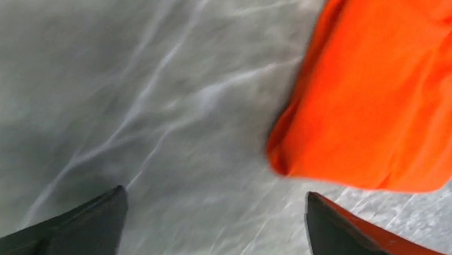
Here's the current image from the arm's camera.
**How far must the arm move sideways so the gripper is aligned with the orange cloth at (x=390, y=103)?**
0.102 meters right

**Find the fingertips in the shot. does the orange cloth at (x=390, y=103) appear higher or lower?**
higher

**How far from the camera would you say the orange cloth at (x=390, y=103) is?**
0.191 meters

